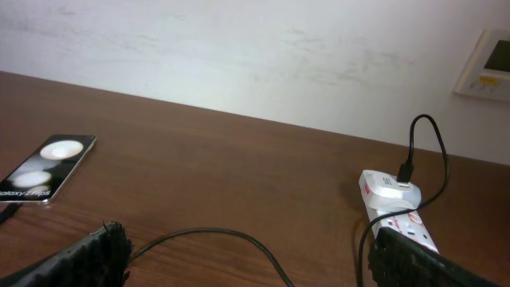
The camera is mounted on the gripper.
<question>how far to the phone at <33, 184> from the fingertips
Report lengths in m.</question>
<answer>0.375</answer>
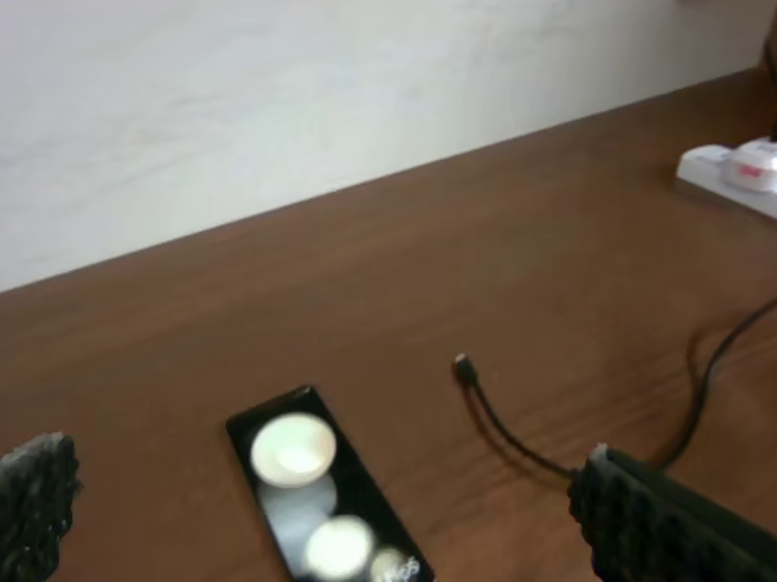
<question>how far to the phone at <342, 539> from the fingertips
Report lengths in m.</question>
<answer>0.244</answer>
